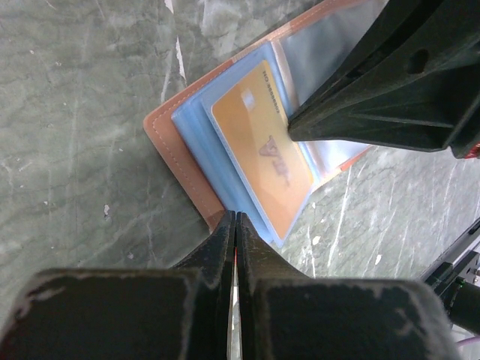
What is the remaining forward travel for the fingers to reach the orange-gold card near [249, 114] in inches?
1.5
So if I just push forward from here, do I pass within 0.74 in of the orange-gold card? Write 1 for yes and 0 for no.
0
